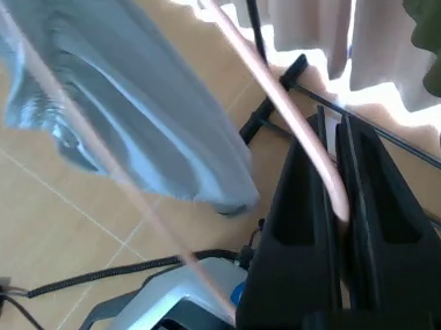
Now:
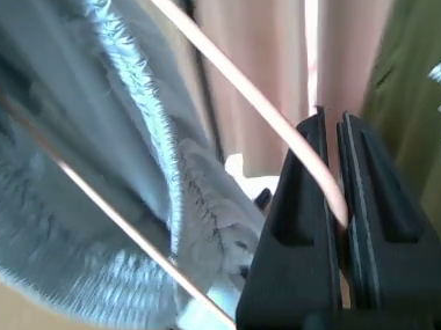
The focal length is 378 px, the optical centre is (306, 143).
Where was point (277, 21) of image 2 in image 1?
out of view
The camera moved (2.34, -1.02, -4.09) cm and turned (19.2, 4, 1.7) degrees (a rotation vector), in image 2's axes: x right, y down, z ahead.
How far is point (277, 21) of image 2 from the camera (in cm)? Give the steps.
Match in image 1: out of view, so can't triangulate
Estimated depth: about 73.9 cm
